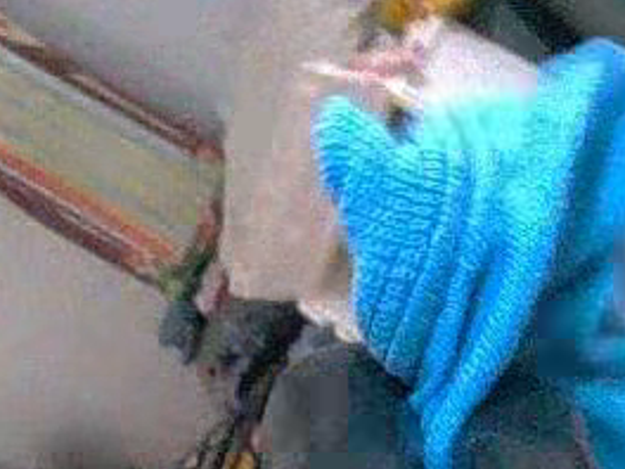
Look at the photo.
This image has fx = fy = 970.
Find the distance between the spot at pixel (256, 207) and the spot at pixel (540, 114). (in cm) That's roughly 115.3 cm.
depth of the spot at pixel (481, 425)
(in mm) Around 76 mm.
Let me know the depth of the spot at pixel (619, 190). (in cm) Around 9.0 cm.
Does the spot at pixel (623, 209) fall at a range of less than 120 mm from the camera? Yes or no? yes
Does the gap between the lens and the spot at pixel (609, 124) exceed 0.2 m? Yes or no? no
